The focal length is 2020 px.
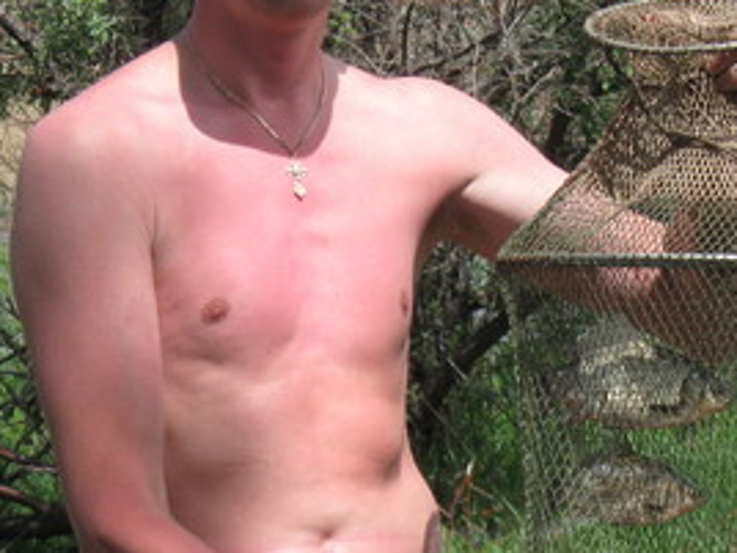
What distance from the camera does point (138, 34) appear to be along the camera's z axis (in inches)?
247

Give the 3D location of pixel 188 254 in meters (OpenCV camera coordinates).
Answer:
(-0.23, -0.03, 2.54)

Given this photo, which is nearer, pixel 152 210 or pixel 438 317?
pixel 152 210

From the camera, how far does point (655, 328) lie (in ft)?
8.74

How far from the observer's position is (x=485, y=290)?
6.53 meters

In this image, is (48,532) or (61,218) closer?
(61,218)

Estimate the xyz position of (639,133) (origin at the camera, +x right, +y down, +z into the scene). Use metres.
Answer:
(0.37, -0.19, 2.74)

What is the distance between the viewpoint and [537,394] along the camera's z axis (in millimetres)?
2932

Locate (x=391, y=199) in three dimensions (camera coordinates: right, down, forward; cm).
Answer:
(3, -10, 275)

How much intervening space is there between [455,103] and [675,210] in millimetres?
394

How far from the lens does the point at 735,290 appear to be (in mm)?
2561

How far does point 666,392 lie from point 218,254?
72 cm

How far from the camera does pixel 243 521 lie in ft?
8.49

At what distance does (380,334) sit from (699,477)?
0.73 metres

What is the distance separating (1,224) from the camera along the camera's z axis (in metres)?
7.05

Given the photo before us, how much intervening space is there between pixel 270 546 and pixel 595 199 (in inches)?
25.2

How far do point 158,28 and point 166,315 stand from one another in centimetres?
389

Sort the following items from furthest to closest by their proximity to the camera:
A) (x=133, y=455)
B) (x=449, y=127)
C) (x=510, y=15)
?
(x=510, y=15)
(x=449, y=127)
(x=133, y=455)

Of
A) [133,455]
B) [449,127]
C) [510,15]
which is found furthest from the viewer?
[510,15]

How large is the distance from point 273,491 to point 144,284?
1.10ft

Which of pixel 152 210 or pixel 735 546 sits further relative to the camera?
pixel 735 546

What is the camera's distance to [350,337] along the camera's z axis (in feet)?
8.71

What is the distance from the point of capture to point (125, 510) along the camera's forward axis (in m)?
2.35
